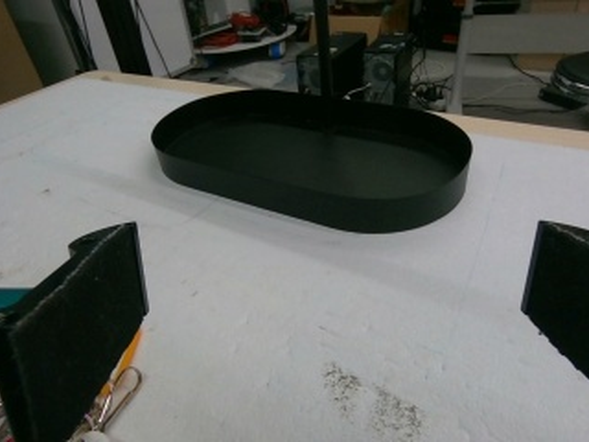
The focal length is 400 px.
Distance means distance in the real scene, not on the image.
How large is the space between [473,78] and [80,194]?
90.20 inches

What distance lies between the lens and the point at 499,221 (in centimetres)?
27.9

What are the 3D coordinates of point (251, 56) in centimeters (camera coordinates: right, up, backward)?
(-31.4, 119.5, -289.2)

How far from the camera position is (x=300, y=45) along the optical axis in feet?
9.74

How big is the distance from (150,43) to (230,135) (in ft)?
7.11

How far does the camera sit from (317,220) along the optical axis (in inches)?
11.55

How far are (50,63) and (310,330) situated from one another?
2.37 metres

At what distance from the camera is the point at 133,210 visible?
33.1 centimetres

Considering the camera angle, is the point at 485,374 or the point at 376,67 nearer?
the point at 485,374

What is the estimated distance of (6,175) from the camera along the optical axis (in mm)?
407

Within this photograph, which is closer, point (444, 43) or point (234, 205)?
point (234, 205)

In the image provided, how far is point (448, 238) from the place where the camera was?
271mm

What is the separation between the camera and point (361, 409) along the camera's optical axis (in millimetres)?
185

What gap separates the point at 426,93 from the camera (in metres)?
1.96

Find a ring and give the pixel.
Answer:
(120, 378)

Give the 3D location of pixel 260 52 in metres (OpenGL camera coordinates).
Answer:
(-0.248, 1.229, -2.908)

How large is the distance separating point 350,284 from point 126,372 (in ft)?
0.44

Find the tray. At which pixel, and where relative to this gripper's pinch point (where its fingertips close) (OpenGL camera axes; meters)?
(315, 157), offset (0.012, 0.065, -0.258)

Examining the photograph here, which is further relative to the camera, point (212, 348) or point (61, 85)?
point (61, 85)
